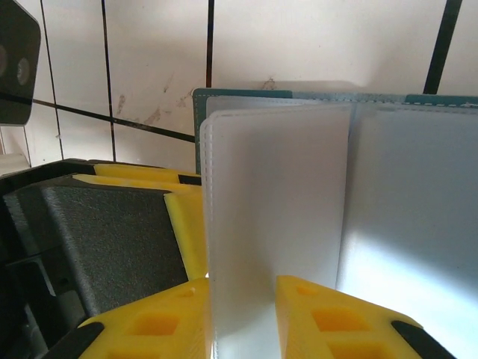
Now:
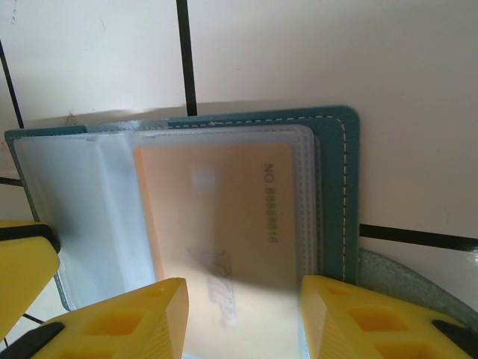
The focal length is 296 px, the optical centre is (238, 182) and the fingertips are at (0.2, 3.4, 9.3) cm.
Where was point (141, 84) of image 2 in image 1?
[373, 58]
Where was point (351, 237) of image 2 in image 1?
out of view
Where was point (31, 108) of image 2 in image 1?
[226, 69]
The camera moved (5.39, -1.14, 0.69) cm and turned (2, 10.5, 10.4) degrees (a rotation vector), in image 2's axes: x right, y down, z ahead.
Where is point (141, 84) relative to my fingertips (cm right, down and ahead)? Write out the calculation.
Match in image 1: (373, 58)
Lens distortion: small
Without the rotation = (373, 58) rotated by (-2, -10.5, -10.4) degrees = (289, 60)
Disparity in x = 289 - 141 = 148 px
Pixels from centre = 289 - 238 = 51 px
Depth = (focal length · move right - pixels from centre · move ahead) / disparity = (296 · 5.39 - 51 · 0.69) / 148 = (1595.44 - 35.19) / 148 = 1560.25 / 148 = 10.5 cm
Right of the camera = (x - centre x) · depth / focal length = (141 - 238) · 10.5 / 296 = -3.4 cm
Down from the camera = (y - centre y) · depth / focal length = (84 - 182) · 10.5 / 296 = -3.5 cm
From the fingertips = (right, down, depth) - fingertips = (-3.4, -3.5, 10.5) - (0.2, 3.4, 9.3) = (-3.6, -6.9, 1.2) cm
Between the fingers? no
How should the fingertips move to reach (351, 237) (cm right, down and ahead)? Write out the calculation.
Match in image 1: out of view, so can't triangulate
Depth by eye ≈ 8.4 cm
Right of the camera = (x - centre x) · depth / focal length = (351 - 238) · 8.4 / 296 = 3.2 cm
Down from the camera = (y - centre y) · depth / focal length = (237 - 182) · 8.4 / 296 = 1.6 cm
From the fingertips = (right, down, depth) - fingertips = (3.2, 1.6, 8.4) - (0.2, 3.4, 9.3) = (3.0, -1.8, -0.9) cm
Between the fingers? no
